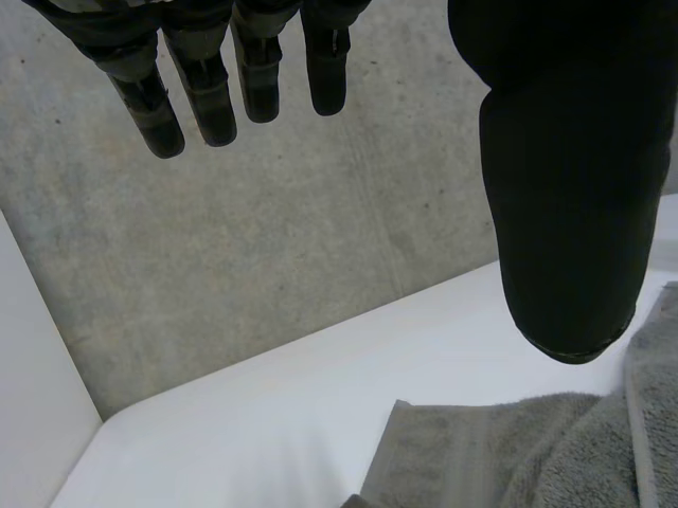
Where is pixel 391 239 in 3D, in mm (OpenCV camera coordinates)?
(97, -34, 786)

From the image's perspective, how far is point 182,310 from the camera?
0.716 metres

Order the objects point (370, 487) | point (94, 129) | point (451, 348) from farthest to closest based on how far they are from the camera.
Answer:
point (94, 129)
point (451, 348)
point (370, 487)

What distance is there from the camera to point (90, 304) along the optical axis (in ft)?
2.239

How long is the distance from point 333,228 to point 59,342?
19.00 inches

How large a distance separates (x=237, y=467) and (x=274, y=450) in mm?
42

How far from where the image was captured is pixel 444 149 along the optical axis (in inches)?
31.02

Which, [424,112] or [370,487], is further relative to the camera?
[424,112]

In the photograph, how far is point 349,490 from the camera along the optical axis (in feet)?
1.162

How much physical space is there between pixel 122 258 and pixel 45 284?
12.4cm

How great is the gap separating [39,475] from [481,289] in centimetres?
67.1

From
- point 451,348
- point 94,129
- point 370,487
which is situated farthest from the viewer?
point 94,129

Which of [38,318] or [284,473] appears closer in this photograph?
[284,473]

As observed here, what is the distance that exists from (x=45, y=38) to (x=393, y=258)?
66.2 centimetres

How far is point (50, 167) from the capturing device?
645mm

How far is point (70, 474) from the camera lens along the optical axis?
1.801ft

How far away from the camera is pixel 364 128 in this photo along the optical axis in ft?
2.458

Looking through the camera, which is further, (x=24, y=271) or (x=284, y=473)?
(x=24, y=271)

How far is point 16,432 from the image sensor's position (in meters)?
0.495

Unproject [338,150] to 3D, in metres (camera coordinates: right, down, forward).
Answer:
(-0.003, -0.191, 0.743)

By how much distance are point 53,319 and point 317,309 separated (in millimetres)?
436

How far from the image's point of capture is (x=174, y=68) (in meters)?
0.664

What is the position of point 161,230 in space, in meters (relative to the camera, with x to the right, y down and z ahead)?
(-0.298, -0.046, 0.693)
